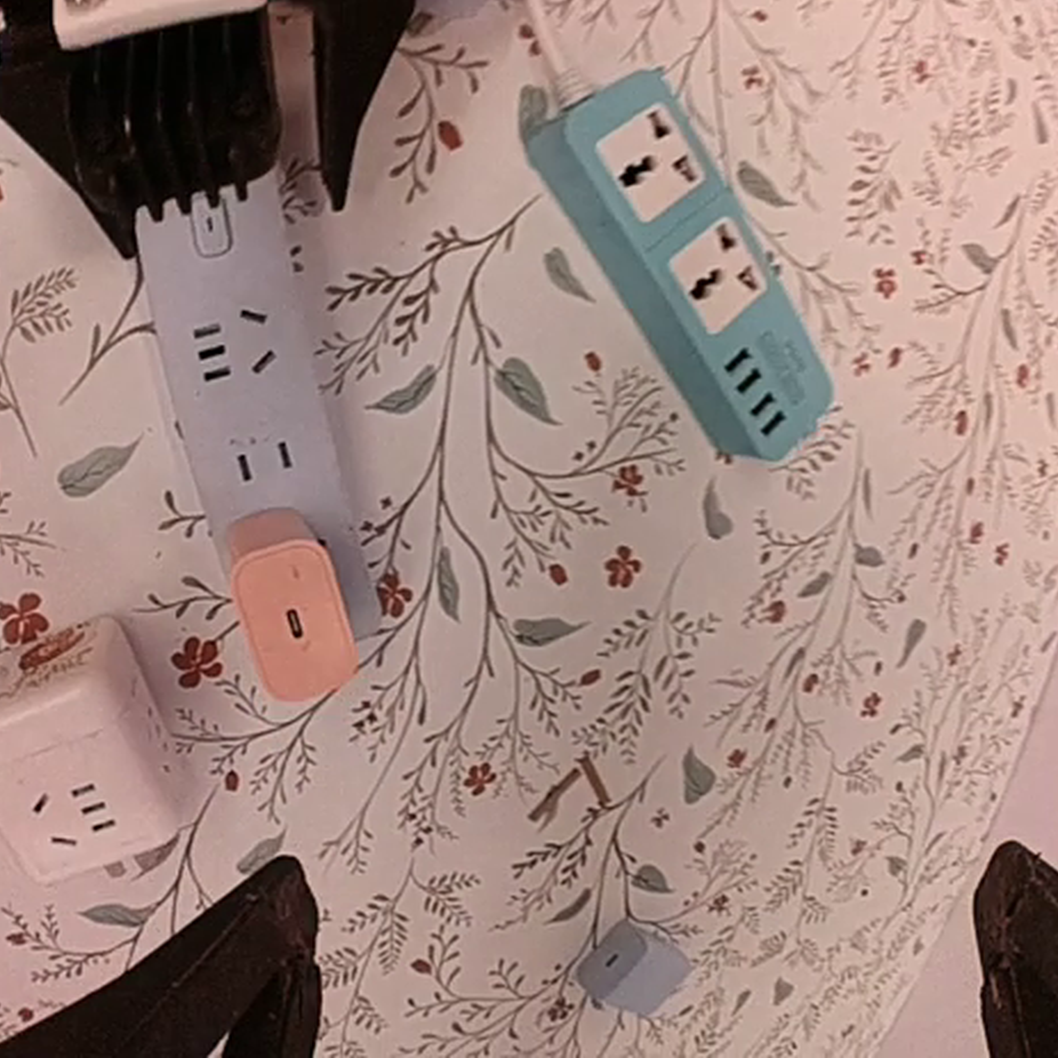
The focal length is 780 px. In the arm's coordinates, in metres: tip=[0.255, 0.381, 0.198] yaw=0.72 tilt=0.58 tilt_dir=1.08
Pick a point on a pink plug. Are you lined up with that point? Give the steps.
Pink plug: pixel (284, 583)
Where the gripper would land: (354, 566)
Gap right in the image: about -0.028 m
Gap up in the image: about 0.014 m, ignoring height (the point only appears below the landing spot because of the viewpoint)
Image right, in the arm's axes = (cos(yaw), sin(yaw)) = (cos(0.72), sin(0.72)) = (0.752, 0.659)
Image up, in the arm's axes = (-sin(yaw), cos(yaw)) = (-0.659, 0.752)
Move = gap right * image right + gap up * image up = -0.028 * (0.752, 0.659) + 0.014 * (-0.659, 0.752) = (-0.030, -0.008) m
Goal = tip + move = (0.255, 0.381) + (-0.030, -0.008) = (0.225, 0.373) m
Distance to move = sqrt((-0.030)^2 + (-0.008)^2) = 0.031 m
Lined up (within 0.02 m)? 0.031 >= 0.02, so no
